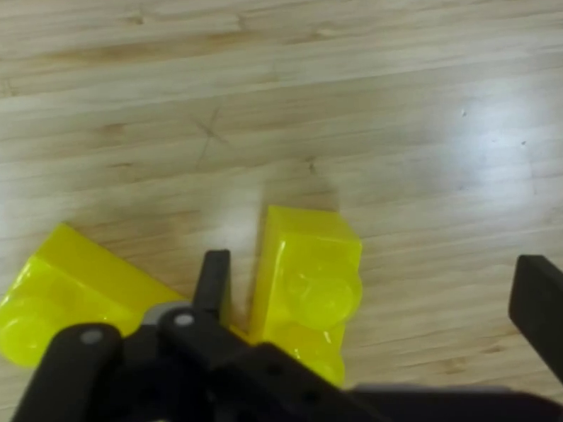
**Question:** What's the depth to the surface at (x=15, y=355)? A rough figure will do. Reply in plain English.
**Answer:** Along the camera's viewing axis, the surface at (x=15, y=355) is 17 cm out.

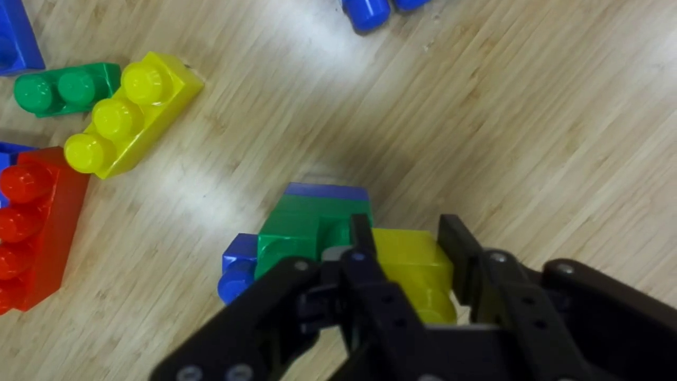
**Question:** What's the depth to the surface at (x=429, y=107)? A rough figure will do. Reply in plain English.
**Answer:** Along the camera's viewing axis, the surface at (x=429, y=107) is 29 cm out.

